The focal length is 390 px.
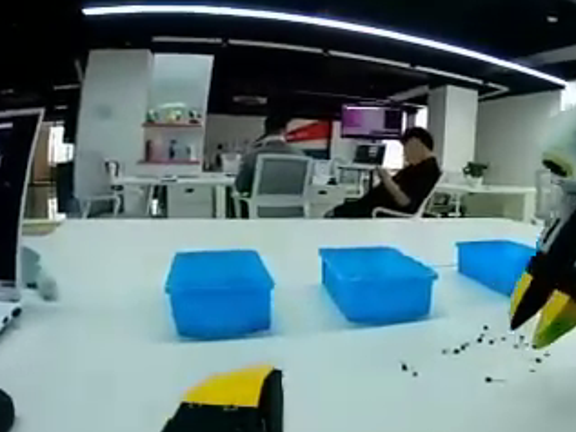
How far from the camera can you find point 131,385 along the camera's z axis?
0.290 m

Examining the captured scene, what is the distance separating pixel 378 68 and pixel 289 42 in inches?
49.41

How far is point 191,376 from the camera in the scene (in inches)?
12.34

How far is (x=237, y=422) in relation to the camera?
8.5 cm

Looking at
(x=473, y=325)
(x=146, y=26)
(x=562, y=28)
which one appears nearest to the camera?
(x=473, y=325)

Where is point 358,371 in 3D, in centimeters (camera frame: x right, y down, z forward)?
(5.6, 13.9, 32.1)

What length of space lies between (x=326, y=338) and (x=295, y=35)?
179.42 inches

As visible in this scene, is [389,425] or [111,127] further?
[111,127]

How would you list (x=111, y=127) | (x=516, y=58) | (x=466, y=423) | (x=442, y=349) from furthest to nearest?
1. (x=111, y=127)
2. (x=516, y=58)
3. (x=442, y=349)
4. (x=466, y=423)

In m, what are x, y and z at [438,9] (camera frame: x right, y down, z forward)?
(1.308, -2.005, 3.092)

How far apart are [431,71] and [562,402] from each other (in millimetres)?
4937

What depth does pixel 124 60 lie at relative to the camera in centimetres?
468.9

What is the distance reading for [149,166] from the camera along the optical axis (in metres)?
3.971

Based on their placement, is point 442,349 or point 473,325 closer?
point 442,349

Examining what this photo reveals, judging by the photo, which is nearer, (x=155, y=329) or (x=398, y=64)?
(x=155, y=329)

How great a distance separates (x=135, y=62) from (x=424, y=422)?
5.509 metres

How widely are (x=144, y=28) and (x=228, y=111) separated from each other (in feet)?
5.545

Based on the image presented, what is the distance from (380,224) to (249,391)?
109.5 centimetres

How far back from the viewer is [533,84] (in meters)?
4.014

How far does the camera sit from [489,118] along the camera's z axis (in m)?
4.669

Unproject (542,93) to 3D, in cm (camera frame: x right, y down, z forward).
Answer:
(318.4, -163.4, 395.5)

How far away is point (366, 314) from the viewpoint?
16.82 inches

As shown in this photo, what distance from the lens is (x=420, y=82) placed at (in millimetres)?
4747
